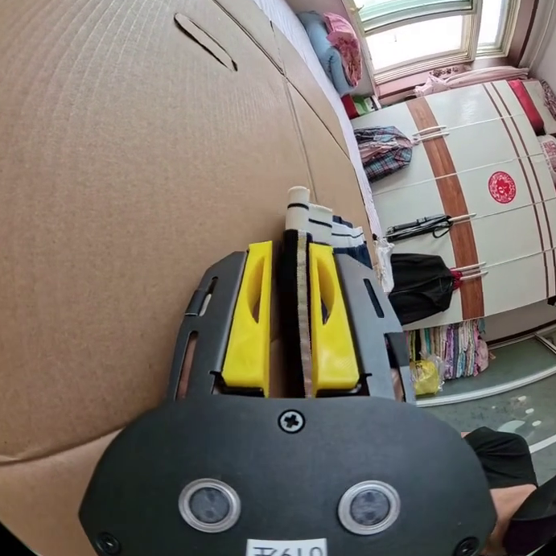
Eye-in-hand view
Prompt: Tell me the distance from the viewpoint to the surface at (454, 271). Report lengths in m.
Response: approx. 2.63 metres

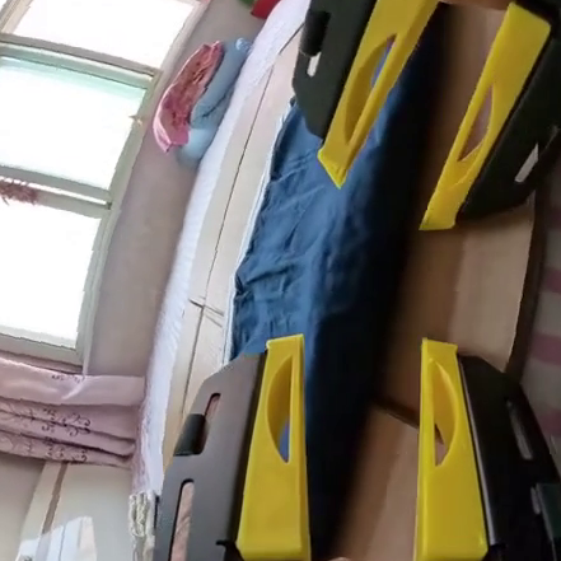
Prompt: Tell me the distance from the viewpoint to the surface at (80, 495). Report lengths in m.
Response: approx. 2.38 metres

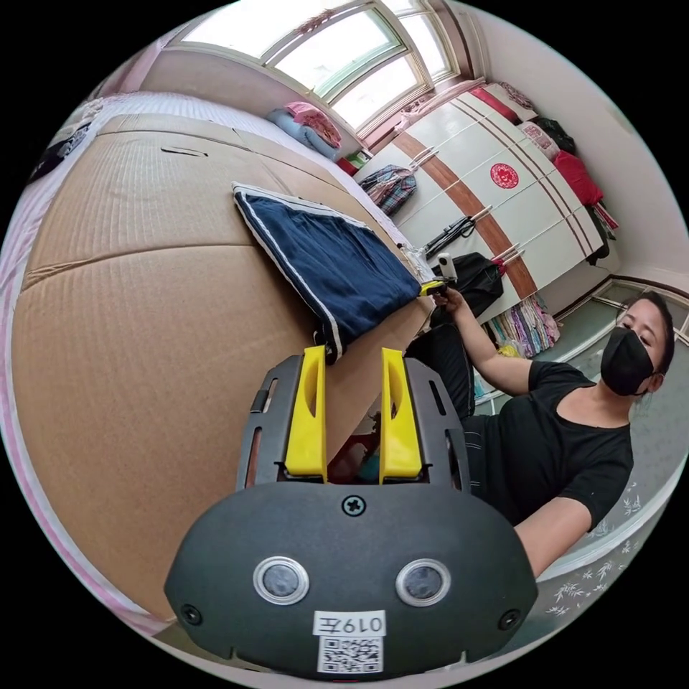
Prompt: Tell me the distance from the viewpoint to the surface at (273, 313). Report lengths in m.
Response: approx. 0.29 metres

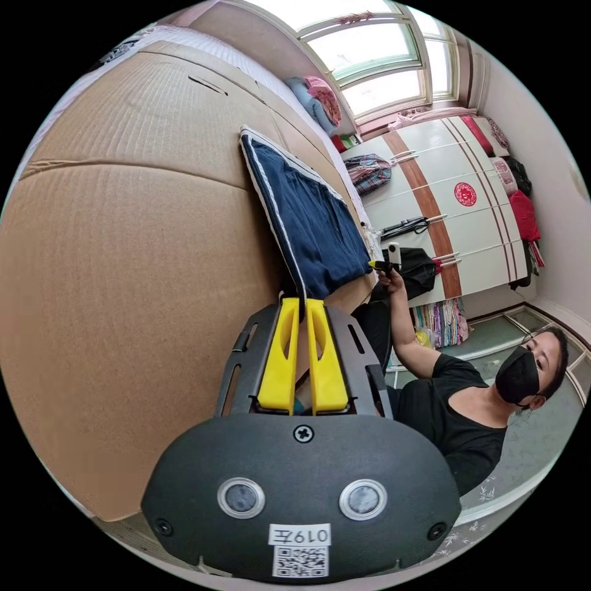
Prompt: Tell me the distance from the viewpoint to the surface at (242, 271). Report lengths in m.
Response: approx. 0.25 metres

